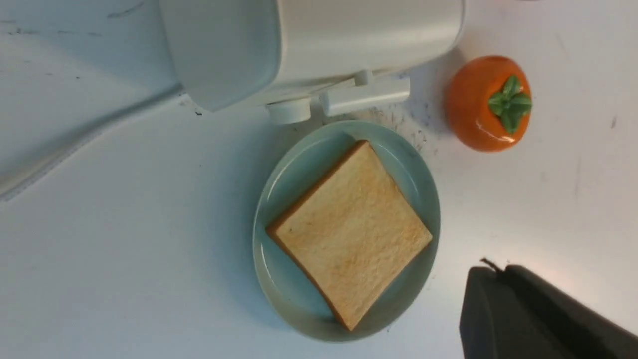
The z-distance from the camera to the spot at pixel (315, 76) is 219 mm.
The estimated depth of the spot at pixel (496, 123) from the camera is 412 mm.
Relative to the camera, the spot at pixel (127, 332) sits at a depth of 323 mm.
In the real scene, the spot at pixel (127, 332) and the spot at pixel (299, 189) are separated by 165 mm, point to point.
